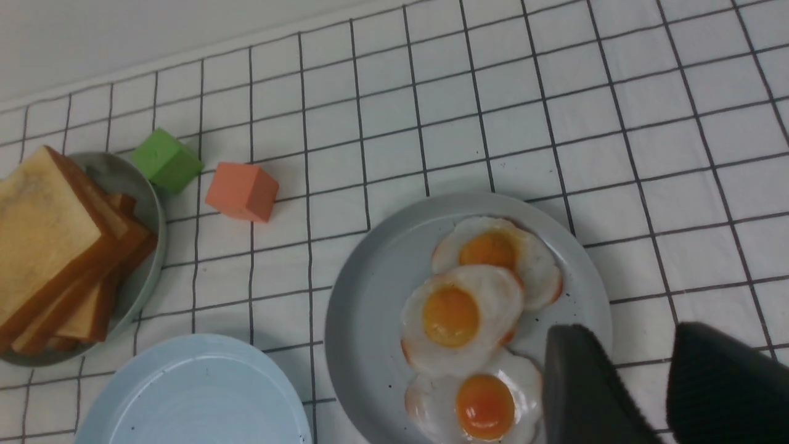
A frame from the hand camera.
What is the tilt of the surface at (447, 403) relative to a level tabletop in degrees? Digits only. 5
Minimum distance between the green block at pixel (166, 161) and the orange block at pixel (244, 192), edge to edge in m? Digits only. 0.040
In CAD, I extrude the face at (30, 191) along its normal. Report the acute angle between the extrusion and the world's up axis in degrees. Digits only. 3
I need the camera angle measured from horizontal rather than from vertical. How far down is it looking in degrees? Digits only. 64
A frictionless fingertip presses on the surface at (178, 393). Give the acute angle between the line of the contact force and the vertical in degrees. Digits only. 2
